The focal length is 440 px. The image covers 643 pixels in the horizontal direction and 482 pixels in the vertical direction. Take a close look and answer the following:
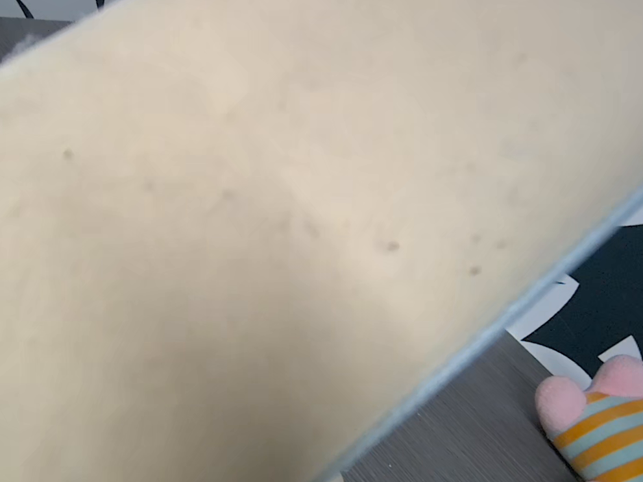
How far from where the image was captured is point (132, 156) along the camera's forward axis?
0.192 feet

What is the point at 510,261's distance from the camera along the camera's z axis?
0.074 m

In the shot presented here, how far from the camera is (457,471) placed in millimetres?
341

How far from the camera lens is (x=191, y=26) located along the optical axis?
0.071m

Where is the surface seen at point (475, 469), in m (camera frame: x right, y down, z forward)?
(0.115, 0.165, 0.351)

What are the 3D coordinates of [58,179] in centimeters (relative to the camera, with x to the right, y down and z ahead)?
(-3.5, -0.8, 5.3)

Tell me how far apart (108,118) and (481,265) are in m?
0.059

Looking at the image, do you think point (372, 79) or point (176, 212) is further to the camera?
point (372, 79)

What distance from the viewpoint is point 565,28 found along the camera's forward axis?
0.090 metres

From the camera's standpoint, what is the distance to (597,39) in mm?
91

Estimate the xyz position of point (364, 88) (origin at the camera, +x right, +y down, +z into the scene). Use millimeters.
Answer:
(6, -22, 77)

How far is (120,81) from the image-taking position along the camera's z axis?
0.063 meters

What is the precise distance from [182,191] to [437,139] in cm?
4.2

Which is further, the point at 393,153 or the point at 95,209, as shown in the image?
the point at 393,153

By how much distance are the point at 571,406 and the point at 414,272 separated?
408mm

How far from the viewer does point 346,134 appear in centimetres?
7.3

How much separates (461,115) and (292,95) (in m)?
0.028

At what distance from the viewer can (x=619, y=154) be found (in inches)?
3.43

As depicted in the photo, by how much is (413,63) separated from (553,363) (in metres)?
0.526
